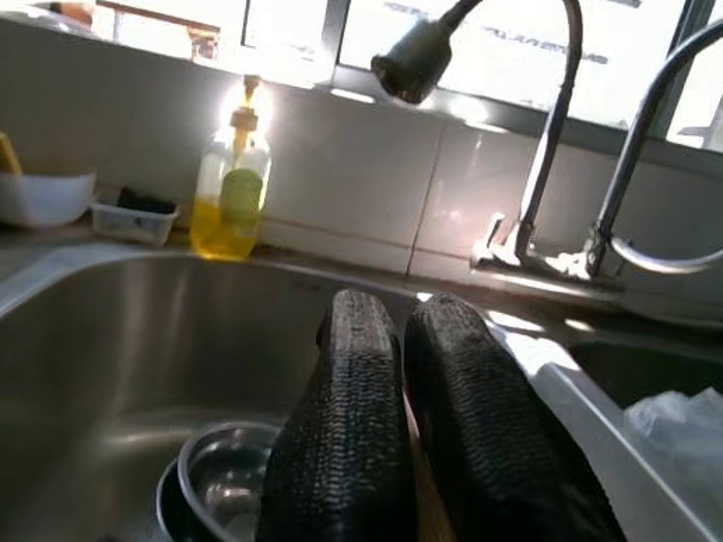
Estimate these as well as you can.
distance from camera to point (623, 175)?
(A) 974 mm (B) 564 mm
B
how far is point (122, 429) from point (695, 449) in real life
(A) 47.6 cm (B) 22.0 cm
A
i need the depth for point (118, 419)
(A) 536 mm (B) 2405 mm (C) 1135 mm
A
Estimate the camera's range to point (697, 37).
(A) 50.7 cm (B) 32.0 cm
A
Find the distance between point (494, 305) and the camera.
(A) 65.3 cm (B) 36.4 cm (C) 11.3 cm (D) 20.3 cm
A
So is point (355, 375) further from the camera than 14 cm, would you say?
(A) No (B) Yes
A
